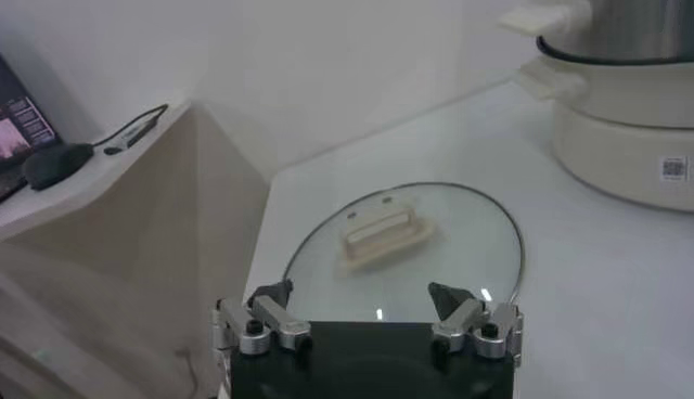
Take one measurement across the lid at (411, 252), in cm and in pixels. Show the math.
Physical size: about 28.0 cm
Endpoints: (296, 252), (523, 252)
Apparent size = 523 - 296 = 227 px
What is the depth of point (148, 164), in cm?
72.5
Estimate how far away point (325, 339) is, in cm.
15.9
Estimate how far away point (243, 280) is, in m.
0.909
